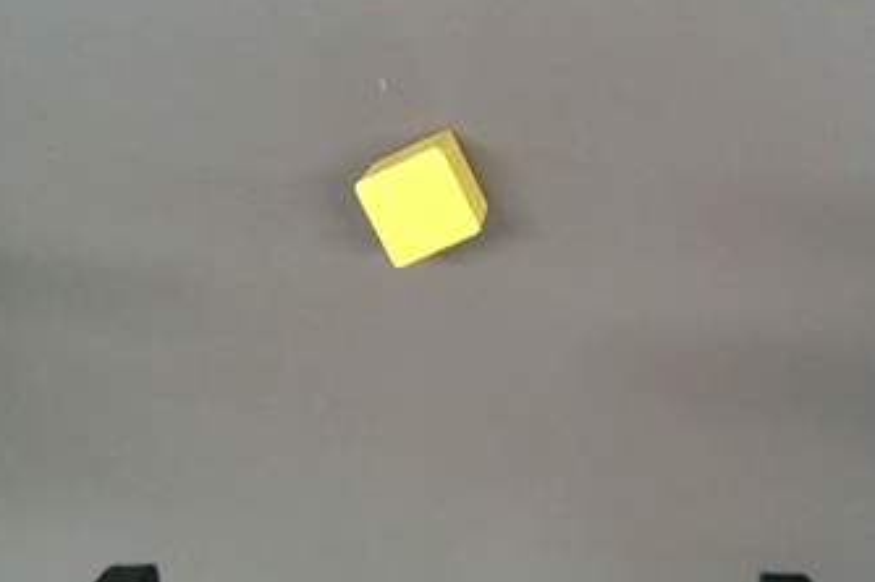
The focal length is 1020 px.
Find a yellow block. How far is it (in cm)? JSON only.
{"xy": [420, 197], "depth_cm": 51.0}
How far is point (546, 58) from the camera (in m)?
0.542
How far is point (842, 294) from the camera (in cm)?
57.0
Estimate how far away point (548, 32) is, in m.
0.538
